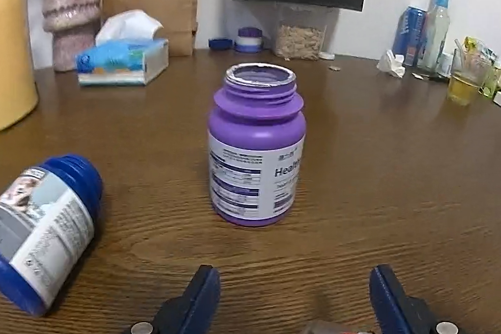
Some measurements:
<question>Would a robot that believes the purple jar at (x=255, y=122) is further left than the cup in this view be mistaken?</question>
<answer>No.</answer>
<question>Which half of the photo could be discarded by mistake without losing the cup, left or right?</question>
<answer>Left.</answer>
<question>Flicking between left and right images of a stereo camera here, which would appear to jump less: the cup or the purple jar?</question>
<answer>The cup.</answer>
